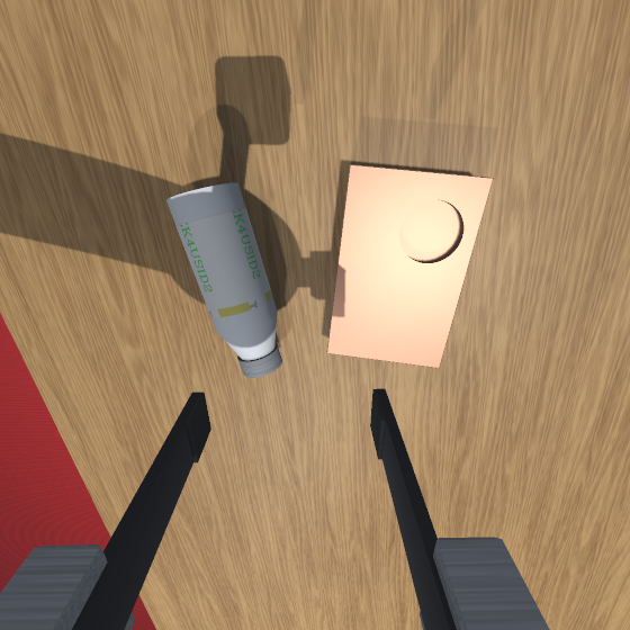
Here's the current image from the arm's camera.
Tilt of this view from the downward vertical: 23°
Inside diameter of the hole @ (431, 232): 3.6 cm
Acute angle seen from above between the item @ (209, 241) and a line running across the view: 76°
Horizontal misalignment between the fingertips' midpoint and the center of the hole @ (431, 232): 8.9 cm
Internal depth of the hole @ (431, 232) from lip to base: 0.6 cm
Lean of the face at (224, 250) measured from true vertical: 64°
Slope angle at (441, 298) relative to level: 0°
